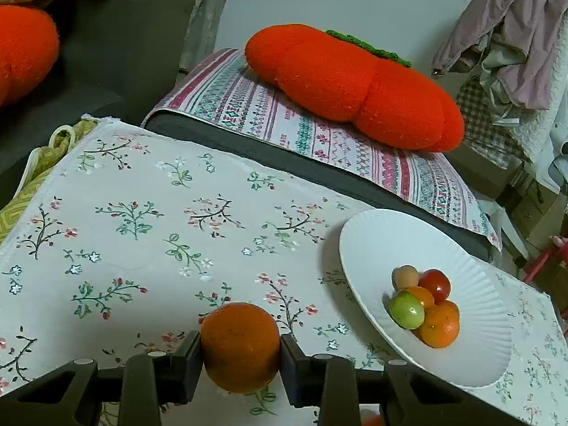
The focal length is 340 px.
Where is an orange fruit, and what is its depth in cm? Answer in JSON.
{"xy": [240, 336], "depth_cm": 13.5}
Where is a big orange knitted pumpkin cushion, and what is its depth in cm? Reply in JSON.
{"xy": [334, 77], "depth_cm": 36.0}
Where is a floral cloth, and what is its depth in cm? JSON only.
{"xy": [144, 231], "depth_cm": 27.2}
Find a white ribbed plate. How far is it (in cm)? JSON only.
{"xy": [379, 241], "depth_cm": 32.2}
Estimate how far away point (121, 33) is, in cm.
35.9
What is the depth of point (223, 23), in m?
1.525
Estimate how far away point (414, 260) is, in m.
0.335
